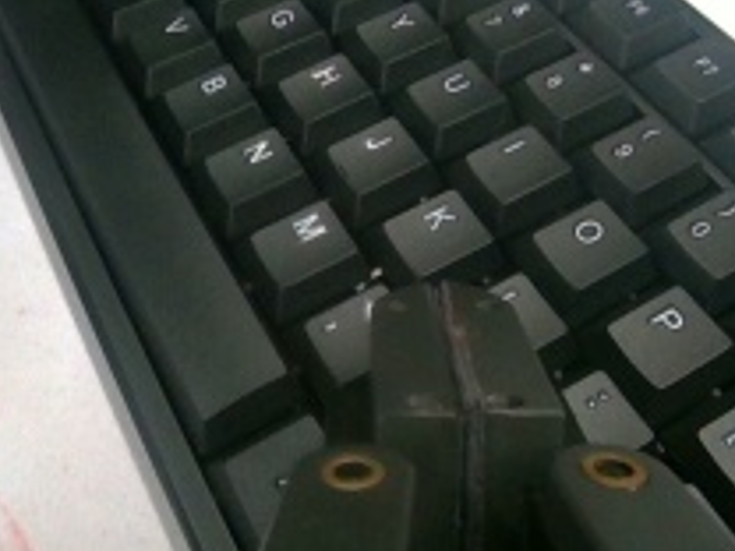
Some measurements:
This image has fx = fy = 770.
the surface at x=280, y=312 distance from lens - 11.9 centimeters.
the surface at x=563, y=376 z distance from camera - 11.2 centimeters.
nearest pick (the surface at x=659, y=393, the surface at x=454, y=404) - The surface at x=454, y=404.
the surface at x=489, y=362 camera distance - 8.0 centimeters.
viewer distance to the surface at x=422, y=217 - 12.4 centimeters.
